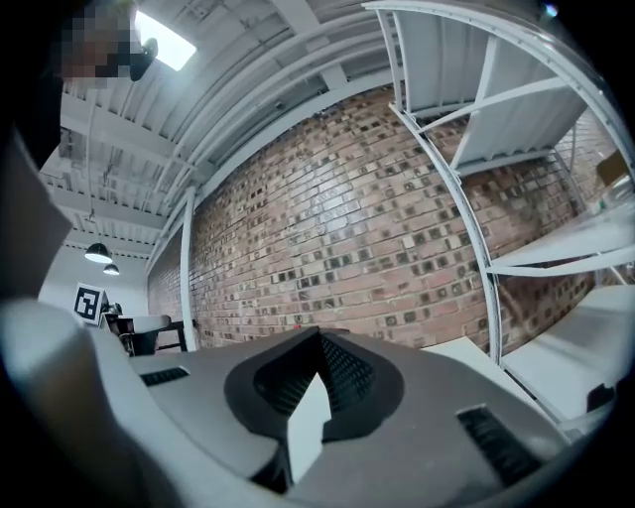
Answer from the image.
Pick the farther one: the point at (x=335, y=218) or the point at (x=371, y=313). Answer in JSON.
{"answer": "point at (x=335, y=218)"}

I want to know how far the point at (x=434, y=189) is from the camera. (Unit: centimetres) Answer in JSON.
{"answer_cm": 54.3}

distance camera the point at (x=341, y=189)
(Unit: centimetres) Answer in JSON.
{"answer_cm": 74.7}

Give the depth of the point at (x=261, y=199) relative to the camera. (Unit: centimetres) Answer in JSON.
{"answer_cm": 101.9}

What's the camera depth reading for the point at (x=403, y=310) (centimetres)? Answer in JSON.
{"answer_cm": 54.5}

Depth estimate for the point at (x=413, y=259), please. (Unit: centimetres) Answer in JSON.
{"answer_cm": 55.8}

How far does the point at (x=403, y=310) sit from the point at (x=434, y=189) (centimetres)? Answer in JSON.
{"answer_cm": 55.0}

What's the 3D distance the point at (x=413, y=259) to the point at (x=335, y=218) (centimetres)? Answer in JSON.
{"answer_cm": 40.6}

